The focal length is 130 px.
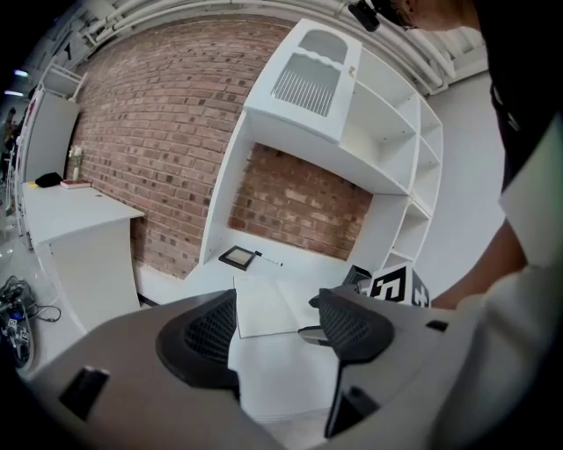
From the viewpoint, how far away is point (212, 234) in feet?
1.402

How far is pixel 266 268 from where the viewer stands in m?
0.541

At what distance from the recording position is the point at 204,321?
52 mm

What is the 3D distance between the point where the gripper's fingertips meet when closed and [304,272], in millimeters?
543

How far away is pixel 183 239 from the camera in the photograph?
2.228 feet

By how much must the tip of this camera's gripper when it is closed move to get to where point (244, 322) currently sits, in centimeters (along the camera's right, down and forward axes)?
(-9.3, 17.0, 15.1)

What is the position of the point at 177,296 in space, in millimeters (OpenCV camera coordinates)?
(-249, 171, 249)

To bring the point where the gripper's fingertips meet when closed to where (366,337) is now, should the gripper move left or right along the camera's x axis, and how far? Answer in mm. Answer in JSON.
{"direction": "right", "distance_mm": 31}

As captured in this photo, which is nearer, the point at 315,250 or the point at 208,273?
the point at 208,273

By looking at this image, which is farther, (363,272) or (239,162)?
(363,272)

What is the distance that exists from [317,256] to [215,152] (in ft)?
2.535

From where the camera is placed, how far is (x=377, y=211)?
60.6 centimetres

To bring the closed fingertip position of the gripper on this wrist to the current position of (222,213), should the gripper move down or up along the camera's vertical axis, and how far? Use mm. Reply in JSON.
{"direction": "up", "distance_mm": 100}

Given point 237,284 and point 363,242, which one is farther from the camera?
point 363,242

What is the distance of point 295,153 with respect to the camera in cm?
55.7

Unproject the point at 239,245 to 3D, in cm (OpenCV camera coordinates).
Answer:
(-20.2, 9.8, 62.8)

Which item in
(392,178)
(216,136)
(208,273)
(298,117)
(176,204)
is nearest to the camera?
(298,117)

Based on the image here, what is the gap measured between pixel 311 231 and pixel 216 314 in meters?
0.722

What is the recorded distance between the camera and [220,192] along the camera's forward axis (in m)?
0.377

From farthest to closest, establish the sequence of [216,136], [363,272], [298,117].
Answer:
[216,136]
[363,272]
[298,117]

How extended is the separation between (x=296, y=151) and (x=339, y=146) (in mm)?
218

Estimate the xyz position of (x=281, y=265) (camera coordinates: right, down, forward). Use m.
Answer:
(0.004, 0.189, 0.605)

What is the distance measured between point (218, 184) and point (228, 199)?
0.141 m

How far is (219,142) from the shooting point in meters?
0.587

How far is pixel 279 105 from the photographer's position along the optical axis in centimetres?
30.5

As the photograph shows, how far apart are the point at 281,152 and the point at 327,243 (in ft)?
1.919

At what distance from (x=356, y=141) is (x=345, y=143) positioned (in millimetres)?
79
